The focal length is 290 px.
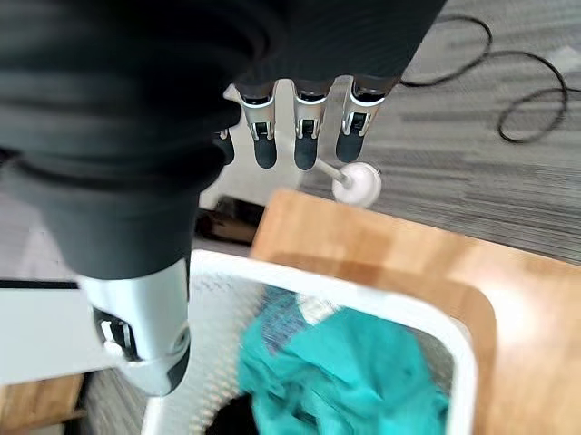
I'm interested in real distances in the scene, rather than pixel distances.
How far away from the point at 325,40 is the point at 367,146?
2.713 ft

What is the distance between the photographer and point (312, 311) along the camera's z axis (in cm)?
28.9

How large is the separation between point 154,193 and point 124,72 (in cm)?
2.0

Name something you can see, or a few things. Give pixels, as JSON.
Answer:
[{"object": "basket", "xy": [364, 294]}]

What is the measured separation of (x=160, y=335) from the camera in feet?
0.21

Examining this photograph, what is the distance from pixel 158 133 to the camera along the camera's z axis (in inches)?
1.90

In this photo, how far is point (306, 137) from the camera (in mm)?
166

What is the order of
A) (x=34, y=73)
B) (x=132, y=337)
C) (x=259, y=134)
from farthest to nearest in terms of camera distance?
(x=259, y=134), (x=132, y=337), (x=34, y=73)

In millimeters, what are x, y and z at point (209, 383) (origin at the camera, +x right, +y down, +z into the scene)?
(-78, 177, 333)

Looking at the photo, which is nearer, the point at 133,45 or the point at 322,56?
the point at 133,45

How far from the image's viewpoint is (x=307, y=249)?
38.2cm

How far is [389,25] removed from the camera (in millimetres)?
69

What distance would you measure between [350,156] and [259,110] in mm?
65

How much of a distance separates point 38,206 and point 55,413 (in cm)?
196.4

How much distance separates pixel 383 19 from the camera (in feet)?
0.22

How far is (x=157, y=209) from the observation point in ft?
0.18

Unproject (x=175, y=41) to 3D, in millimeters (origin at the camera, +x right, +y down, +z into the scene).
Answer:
(-15, -29, 44)

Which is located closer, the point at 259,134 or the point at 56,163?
the point at 56,163
